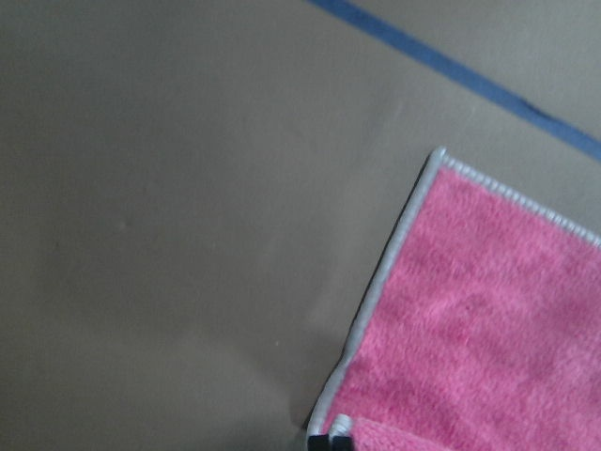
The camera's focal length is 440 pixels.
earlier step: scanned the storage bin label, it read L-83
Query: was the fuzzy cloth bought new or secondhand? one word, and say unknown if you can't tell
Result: unknown
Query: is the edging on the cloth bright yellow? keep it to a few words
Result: no, the edging is grey
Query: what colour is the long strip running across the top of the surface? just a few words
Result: it's blue
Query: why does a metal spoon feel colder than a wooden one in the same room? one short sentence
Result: metal conducts heat away from your hand faster than wood does.
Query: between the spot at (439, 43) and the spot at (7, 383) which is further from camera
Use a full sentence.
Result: Comparing the spot at (7, 383) and the spot at (439, 43), the more distant object is the spot at (439, 43).
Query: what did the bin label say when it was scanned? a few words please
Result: it read L-83
